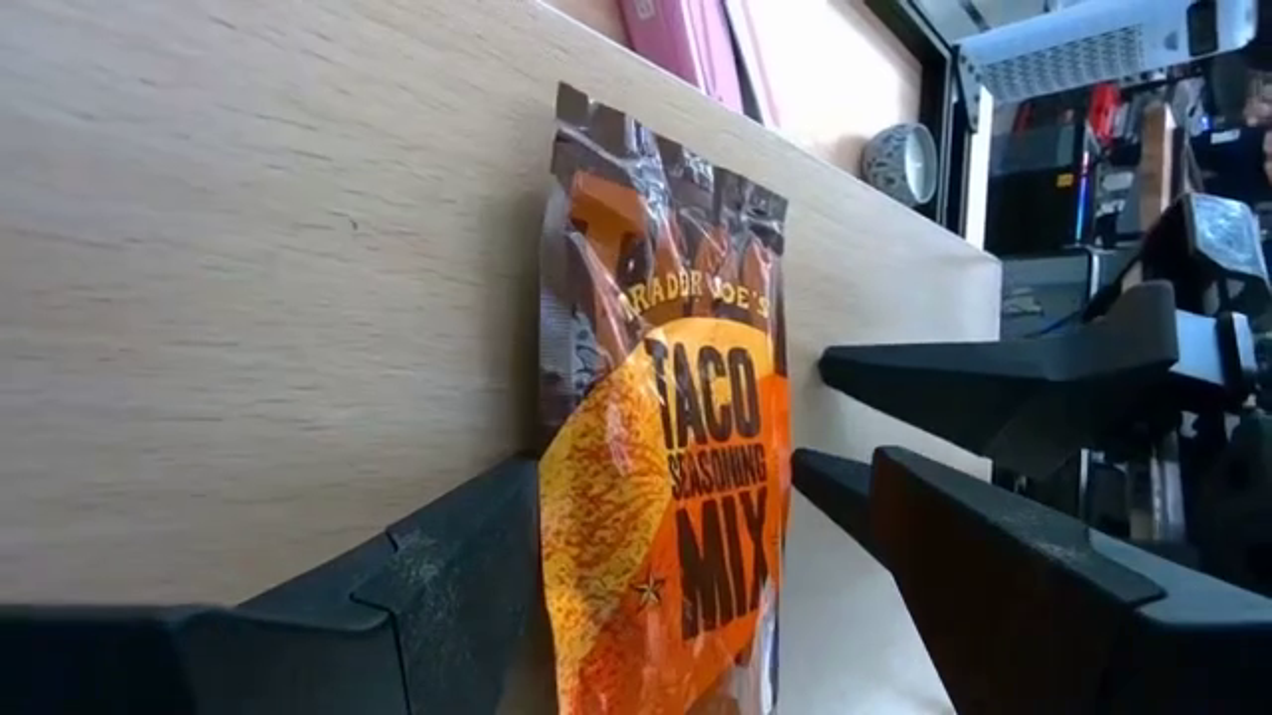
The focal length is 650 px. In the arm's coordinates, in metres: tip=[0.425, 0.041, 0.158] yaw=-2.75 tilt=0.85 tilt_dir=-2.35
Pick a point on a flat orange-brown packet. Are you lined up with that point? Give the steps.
Flat orange-brown packet: pixel (666, 457)
Going straight down, the gripper lands at: (667, 469)
Error right in the image ≈ 0.000 m
Error up in the image ≈ 0.002 m
Image right, in the arm's axes = (cos(yaw), sin(yaw)) = (cos(-2.75), sin(-2.75)) = (-0.924, -0.382)
Image up, in the arm's axes = (-sin(yaw), cos(yaw)) = (0.382, -0.924)
Move = error right × image right + error up × image up = 0.000 × (-0.924, -0.382) + 0.002 × (0.382, -0.924) = (0.001, -0.002) m
New position = tip + move = (0.425, 0.041) + (0.001, -0.002) = (0.426, 0.039) m
Distance to move = √(0.001² + (-0.002)²) = 0.002 m
Lined up (within 0.02 m)? 0.002 < 0.02, so yes
